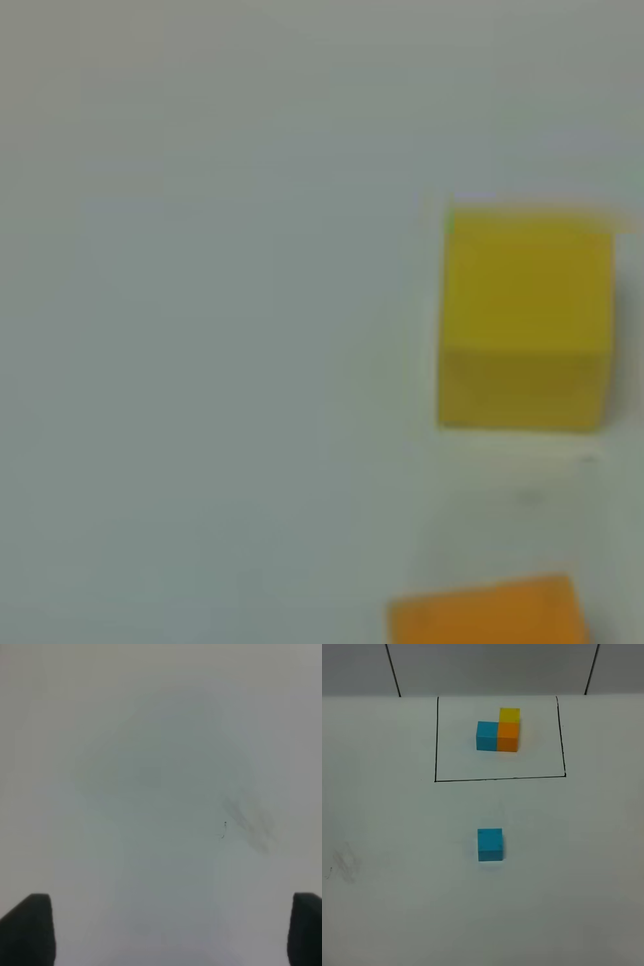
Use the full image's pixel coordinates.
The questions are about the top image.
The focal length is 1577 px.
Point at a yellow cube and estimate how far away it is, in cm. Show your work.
Pixel: (531, 321)
Edges: (523, 429), (531, 209)
Apparent size = sqrt((531 - 523)**2 + (429 - 209)**2) = 220 px
Physical size ~ 5.3 cm
Distance = focal length * physical size / apparent size = 1577 * 5.3 / 220 = 38.0 cm
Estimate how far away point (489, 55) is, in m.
0.45
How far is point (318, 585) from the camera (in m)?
0.38
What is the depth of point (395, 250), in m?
0.42
